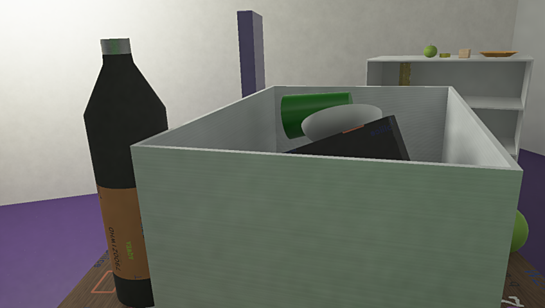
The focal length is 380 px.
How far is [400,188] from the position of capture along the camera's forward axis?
0.27m

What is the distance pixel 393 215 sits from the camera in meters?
0.28

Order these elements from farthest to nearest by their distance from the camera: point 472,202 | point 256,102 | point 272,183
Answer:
point 256,102
point 272,183
point 472,202

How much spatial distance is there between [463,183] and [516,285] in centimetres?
31.3

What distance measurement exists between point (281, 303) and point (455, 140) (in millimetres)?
316

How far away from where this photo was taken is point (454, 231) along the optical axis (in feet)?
0.88

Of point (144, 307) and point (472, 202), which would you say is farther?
point (144, 307)

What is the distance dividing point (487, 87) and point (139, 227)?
2097 mm

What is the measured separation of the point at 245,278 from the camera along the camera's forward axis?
339mm

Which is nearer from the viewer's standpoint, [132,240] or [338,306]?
[338,306]

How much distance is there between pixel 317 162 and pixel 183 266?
0.17 m

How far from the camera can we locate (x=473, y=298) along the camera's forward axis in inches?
10.97

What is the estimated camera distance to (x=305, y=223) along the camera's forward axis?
0.30 m

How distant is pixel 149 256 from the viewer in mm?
368

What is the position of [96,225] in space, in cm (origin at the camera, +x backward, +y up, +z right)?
(-266.3, -49.9, -122.9)

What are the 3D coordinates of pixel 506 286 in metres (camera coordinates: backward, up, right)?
(-0.473, -0.164, 0.289)

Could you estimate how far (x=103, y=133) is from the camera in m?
0.40

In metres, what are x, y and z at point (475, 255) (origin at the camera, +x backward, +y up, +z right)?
(-0.269, -0.072, 0.143)

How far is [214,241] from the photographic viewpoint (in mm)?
338

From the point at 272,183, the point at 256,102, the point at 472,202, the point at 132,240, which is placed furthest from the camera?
the point at 256,102

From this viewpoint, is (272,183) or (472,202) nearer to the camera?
(472,202)

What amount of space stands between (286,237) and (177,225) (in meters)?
0.10

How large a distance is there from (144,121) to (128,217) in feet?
0.36
